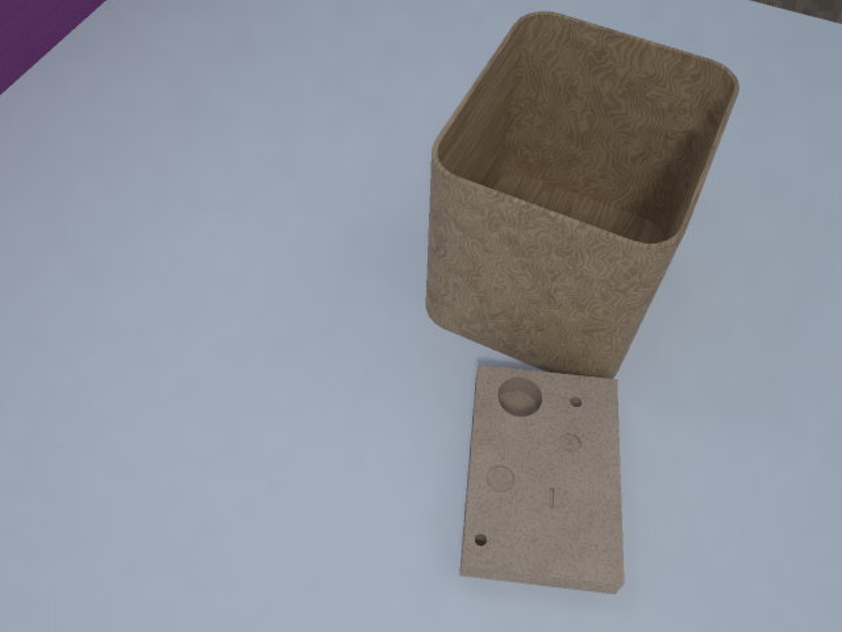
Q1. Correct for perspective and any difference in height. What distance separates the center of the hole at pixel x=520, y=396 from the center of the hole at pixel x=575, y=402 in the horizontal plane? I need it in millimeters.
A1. 51 mm

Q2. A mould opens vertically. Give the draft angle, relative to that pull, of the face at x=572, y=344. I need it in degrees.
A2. 0 degrees

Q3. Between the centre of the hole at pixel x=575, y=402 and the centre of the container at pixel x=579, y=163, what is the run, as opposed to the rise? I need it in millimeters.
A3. 171 mm

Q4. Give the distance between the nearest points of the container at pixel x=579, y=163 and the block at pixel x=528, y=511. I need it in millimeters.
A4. 6 mm

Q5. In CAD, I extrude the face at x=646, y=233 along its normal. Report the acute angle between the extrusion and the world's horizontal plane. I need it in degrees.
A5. 90 degrees

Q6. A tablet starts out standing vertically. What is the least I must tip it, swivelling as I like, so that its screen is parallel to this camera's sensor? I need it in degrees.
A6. 57 degrees

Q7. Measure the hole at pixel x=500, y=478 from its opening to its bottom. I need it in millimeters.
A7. 4 mm

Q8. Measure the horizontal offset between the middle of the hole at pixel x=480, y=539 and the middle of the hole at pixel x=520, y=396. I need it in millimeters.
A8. 137 mm

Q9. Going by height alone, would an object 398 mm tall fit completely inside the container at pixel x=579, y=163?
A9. no

